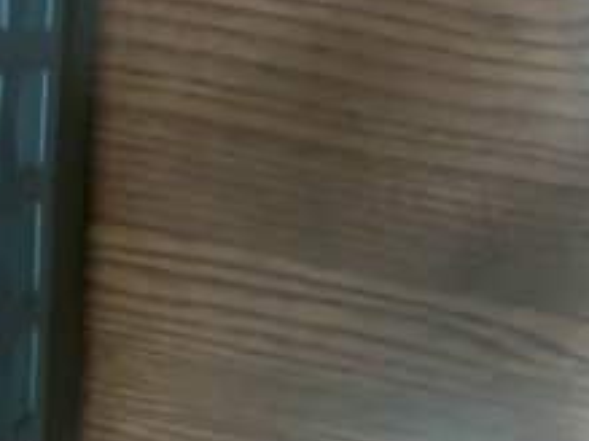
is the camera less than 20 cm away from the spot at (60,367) No
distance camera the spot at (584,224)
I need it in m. The depth is 0.261 m.
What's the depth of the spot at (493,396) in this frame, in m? 0.281 m.
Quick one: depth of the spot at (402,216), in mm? About 280 mm from the camera.
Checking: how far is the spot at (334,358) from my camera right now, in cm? Looks like 29.7 cm.
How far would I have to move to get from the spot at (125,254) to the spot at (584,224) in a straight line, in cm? Estimated: 15.3 cm.
